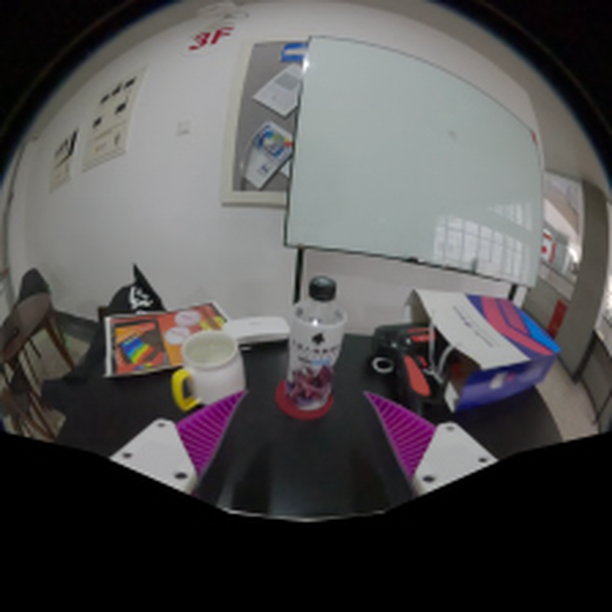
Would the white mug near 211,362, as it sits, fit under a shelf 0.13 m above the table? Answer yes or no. yes
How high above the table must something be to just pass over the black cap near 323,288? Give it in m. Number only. 0.199
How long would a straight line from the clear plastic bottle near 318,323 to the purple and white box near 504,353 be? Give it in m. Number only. 0.368
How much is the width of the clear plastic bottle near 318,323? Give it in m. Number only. 0.061
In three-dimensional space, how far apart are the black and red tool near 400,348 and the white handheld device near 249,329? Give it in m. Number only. 0.278
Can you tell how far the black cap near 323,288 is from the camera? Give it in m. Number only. 0.251
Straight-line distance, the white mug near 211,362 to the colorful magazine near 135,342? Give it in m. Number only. 0.203
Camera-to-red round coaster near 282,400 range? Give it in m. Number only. 0.342
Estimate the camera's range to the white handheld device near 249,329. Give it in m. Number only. 0.445
